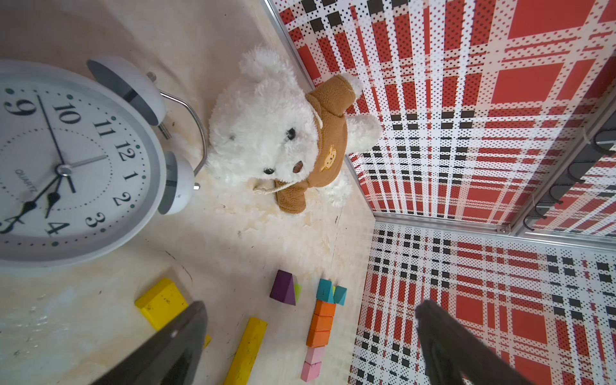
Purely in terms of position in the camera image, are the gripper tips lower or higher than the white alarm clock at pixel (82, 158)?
lower
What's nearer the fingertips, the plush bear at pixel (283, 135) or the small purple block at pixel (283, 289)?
the plush bear
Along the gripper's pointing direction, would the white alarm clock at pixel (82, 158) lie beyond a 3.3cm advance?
yes
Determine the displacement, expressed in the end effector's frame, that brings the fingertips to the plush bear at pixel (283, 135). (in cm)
left 3cm; up 4cm; forward 16cm
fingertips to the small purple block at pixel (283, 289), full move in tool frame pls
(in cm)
left 4cm; down 20cm; forward 18cm
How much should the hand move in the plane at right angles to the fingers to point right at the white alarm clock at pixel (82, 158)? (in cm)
left 14cm; up 5cm
